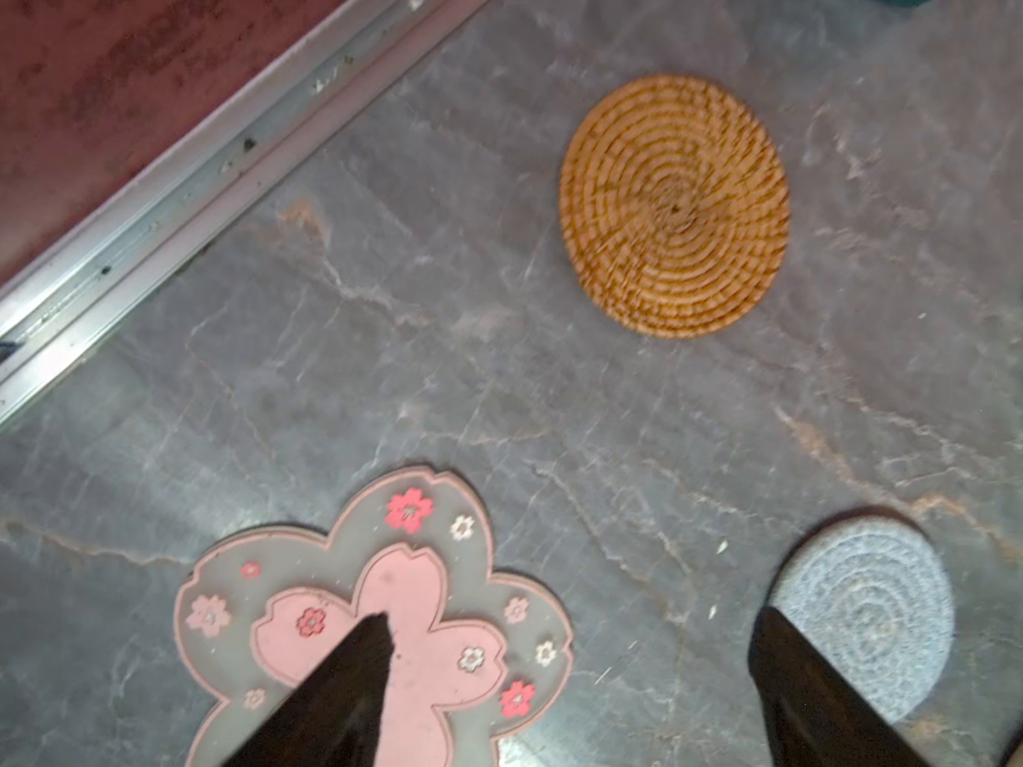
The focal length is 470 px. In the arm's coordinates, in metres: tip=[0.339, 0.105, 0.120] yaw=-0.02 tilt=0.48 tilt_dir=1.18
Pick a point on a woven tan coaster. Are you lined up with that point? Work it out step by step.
Woven tan coaster: at (675, 205)
Where the gripper would land: (516, 488)
Gap right in the picture ≈ 0.071 m
Gap up in the picture ≈ 0.116 m
Picture right, in the arm's axes = (cos(yaw), sin(yaw)) = (cos(-0.02), sin(-0.02)) = (1.000, -0.020)
Picture up, in the arm's axes = (-sin(yaw), cos(yaw)) = (0.020, 1.000)
Move = gap right × picture right + gap up × picture up = 0.071 × (1.000, -0.020) + 0.116 × (0.020, 1.000) = (0.073, 0.115) m
Goal = tip + move = (0.339, 0.105) + (0.073, 0.115) = (0.412, 0.220) m
Distance to move = √(0.073² + 0.115²) = 0.136 m
Lined up (within 0.02 m)? 0.136 ≥ 0.02, so no
